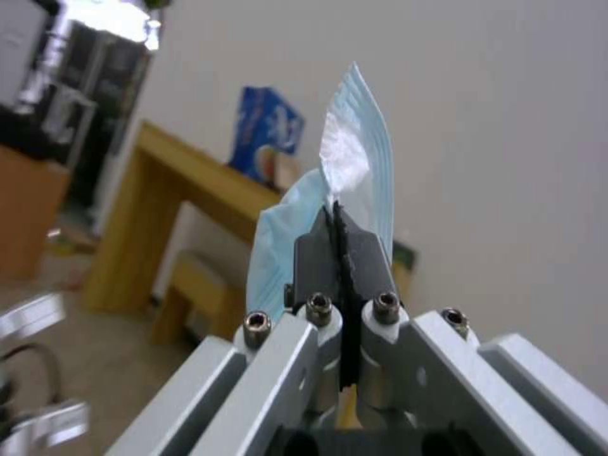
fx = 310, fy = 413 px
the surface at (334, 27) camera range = 1.75 meters
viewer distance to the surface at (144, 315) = 1.86 meters
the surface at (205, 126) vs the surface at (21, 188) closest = The surface at (21, 188)
